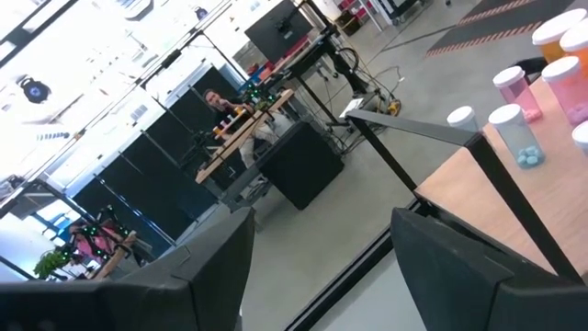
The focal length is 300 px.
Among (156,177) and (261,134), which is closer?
(261,134)

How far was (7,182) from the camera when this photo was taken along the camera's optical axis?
309.2cm

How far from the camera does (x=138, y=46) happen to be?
3.165 meters

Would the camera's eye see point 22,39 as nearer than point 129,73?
Yes

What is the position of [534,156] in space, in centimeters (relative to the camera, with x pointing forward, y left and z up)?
(28.1, -22.7, 1.1)

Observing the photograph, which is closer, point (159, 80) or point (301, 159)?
point (301, 159)

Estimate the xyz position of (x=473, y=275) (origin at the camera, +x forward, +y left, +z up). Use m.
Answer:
(0.064, -0.038, -0.023)

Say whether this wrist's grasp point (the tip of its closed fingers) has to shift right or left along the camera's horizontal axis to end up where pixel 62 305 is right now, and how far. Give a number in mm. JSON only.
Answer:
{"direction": "left", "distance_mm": 38}

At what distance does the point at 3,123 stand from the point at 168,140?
1670 millimetres

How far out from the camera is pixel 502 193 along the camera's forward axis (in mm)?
171

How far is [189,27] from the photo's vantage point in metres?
3.226

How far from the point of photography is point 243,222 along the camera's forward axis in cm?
9.0

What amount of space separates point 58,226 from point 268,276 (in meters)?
2.752

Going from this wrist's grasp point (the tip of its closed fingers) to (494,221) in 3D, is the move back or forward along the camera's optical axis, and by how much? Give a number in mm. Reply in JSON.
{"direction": "forward", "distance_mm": 160}

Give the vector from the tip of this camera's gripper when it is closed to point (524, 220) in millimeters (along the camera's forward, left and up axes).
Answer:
(69, -128, -12)

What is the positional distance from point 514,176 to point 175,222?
3523mm

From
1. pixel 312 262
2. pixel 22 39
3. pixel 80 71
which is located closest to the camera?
pixel 312 262

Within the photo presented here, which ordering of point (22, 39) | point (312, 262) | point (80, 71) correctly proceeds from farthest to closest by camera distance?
point (80, 71) > point (22, 39) > point (312, 262)

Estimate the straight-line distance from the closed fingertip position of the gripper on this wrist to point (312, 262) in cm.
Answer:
178.8

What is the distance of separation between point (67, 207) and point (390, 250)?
390.4 centimetres

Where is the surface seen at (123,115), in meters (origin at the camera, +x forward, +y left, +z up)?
(3.248, 1.903, 0.581)

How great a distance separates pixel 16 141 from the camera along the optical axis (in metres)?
3.122

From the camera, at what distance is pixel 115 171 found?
3198 millimetres

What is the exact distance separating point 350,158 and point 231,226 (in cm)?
254.0

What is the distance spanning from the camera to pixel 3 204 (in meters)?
3.076

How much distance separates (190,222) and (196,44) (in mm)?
1997

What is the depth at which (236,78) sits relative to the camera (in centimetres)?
331.3
